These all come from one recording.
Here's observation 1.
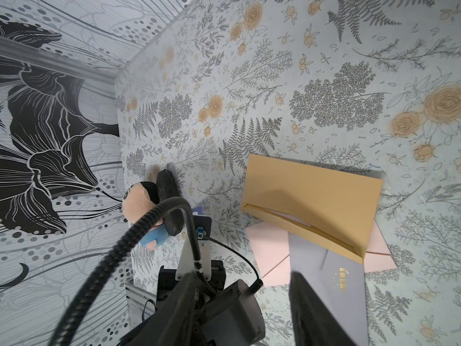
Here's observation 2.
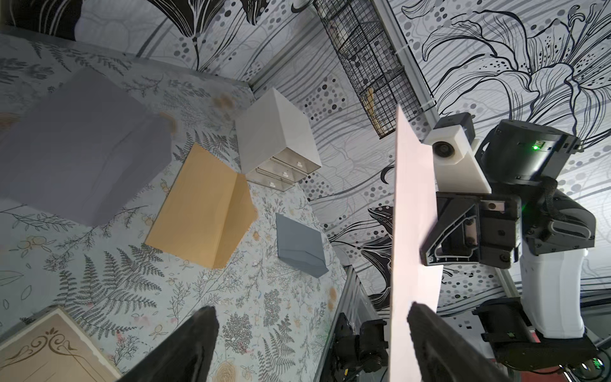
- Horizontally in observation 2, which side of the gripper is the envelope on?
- left
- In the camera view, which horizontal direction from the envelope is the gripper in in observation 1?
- left
